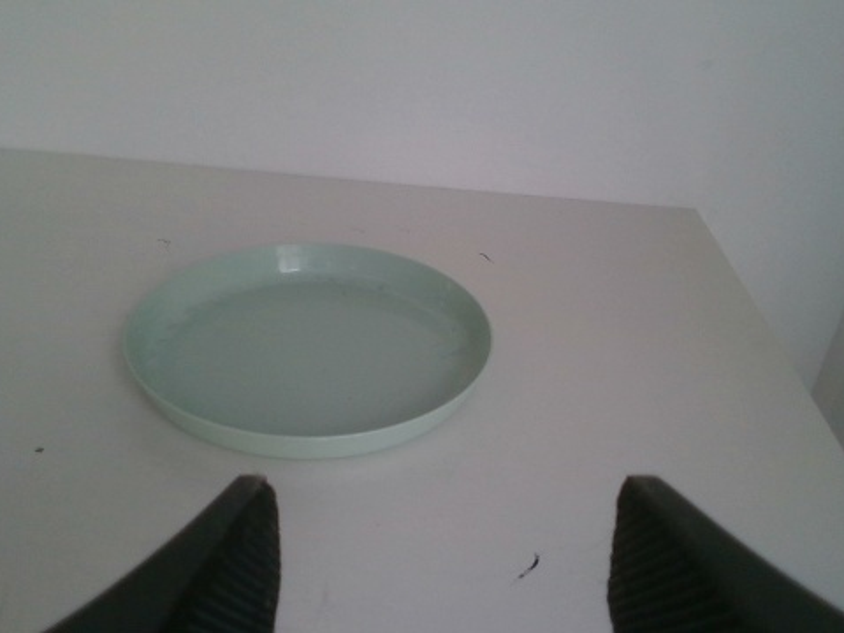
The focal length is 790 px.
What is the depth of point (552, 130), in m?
0.599
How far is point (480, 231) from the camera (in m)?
0.566
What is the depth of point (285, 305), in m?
0.456
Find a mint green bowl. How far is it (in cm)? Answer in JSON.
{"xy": [310, 345], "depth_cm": 42.0}
